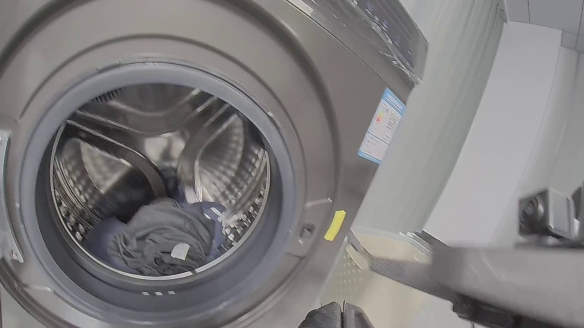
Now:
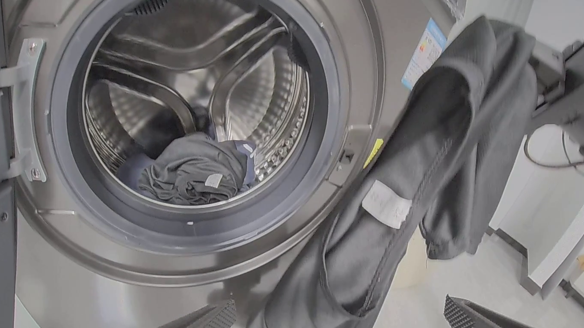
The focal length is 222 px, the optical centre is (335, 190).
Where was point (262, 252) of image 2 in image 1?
[230, 322]
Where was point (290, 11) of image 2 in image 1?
[237, 105]
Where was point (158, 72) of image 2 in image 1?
[128, 134]
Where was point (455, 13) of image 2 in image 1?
[413, 79]
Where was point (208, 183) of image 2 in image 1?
[174, 254]
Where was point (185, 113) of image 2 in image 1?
[154, 176]
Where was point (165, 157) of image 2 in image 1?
[134, 225]
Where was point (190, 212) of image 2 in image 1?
[158, 284]
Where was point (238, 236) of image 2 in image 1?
[205, 310]
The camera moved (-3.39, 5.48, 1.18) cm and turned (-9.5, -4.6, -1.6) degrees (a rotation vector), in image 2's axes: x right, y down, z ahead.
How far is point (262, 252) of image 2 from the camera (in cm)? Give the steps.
Match in image 1: (230, 322)
Lens distortion: too large to triangulate
Estimated depth ≈ 34.2 cm
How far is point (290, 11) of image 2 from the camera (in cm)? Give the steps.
Match in image 1: (237, 105)
Lens distortion: too large to triangulate
Estimated depth ≈ 17.4 cm
